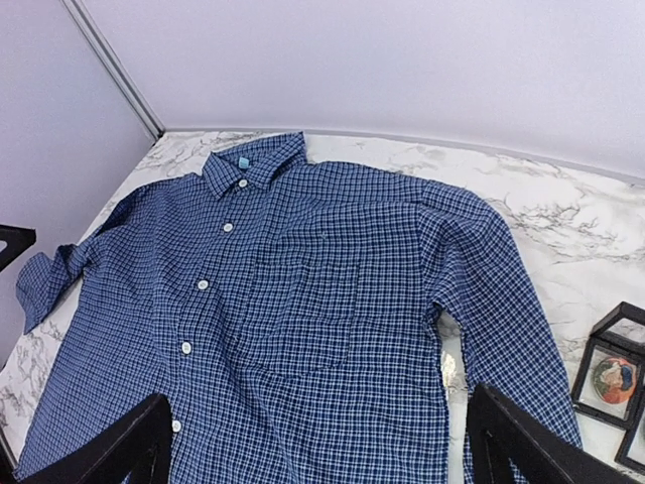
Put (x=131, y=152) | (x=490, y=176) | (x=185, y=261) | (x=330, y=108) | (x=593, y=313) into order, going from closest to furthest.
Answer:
(x=593, y=313)
(x=490, y=176)
(x=185, y=261)
(x=330, y=108)
(x=131, y=152)

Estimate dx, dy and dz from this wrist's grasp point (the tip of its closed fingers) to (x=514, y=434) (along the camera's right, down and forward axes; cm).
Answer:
(4.8, -0.4, -2.7)

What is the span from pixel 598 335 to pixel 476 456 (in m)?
0.26

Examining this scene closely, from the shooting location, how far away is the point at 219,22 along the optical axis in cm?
44.8

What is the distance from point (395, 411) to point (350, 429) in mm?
42

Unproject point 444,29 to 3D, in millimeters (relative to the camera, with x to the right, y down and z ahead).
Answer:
(148, -238, 326)

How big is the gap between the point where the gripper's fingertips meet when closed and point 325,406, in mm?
218

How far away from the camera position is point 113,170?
709 mm

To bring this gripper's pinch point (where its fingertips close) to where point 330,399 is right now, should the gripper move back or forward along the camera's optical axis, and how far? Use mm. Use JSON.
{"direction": "forward", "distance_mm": 197}

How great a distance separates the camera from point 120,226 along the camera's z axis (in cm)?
55.2

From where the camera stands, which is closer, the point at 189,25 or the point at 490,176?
the point at 490,176

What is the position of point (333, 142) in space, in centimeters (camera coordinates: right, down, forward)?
(2.8, -14.5, 50.6)

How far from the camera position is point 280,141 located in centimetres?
51.8

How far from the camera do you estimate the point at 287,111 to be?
1.821 feet

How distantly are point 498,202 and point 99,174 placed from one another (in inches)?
30.50

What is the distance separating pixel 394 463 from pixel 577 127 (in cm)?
42.4

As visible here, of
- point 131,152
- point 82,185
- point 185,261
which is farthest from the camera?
point 131,152

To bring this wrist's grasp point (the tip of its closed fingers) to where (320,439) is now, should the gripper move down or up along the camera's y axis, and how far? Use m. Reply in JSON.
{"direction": "down", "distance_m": 0.122}

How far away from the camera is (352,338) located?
31.7cm

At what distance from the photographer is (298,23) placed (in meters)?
0.40

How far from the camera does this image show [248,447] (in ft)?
0.92

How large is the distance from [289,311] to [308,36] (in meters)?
0.35

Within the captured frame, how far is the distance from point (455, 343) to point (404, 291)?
0.07 meters

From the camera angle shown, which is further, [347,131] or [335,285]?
[347,131]

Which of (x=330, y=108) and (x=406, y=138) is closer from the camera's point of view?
(x=406, y=138)

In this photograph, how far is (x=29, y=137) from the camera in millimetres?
509

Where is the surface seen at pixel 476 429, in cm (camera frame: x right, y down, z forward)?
(4.8, 5.7, 8.6)
